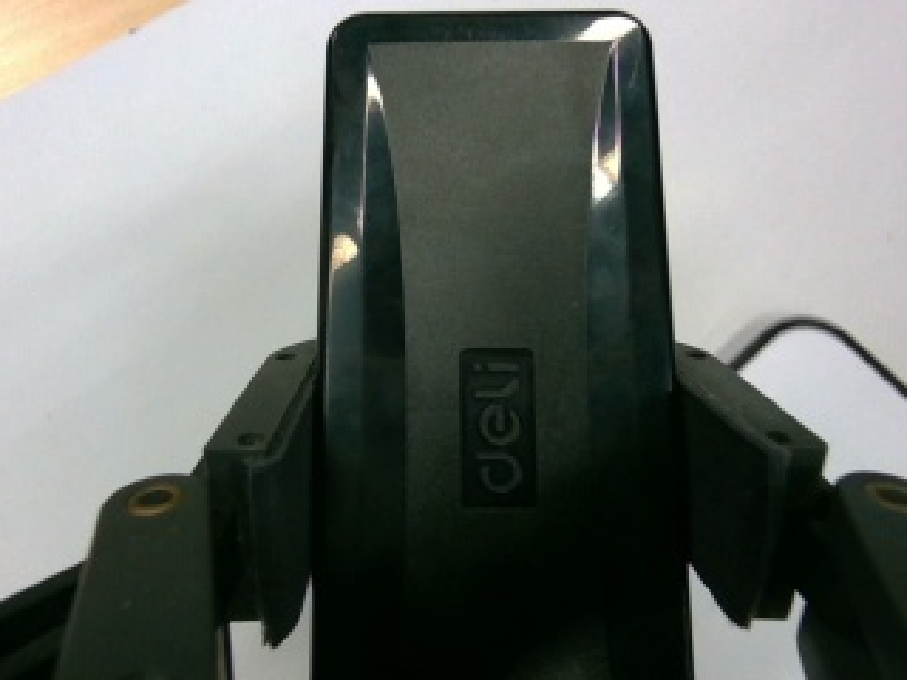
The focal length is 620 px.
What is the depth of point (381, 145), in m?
0.08
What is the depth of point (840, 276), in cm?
20.4
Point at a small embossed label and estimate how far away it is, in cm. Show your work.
Location: (494, 369)
Opposite edges: (497, 349), (497, 505)
Apparent size = 505 − 349 = 156 px
Real size ≈ 1.9 cm
Depth = focal length × real size ÷ apparent size = 620 × 1.9 ÷ 156 = 7.6 cm
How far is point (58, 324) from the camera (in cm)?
18.6
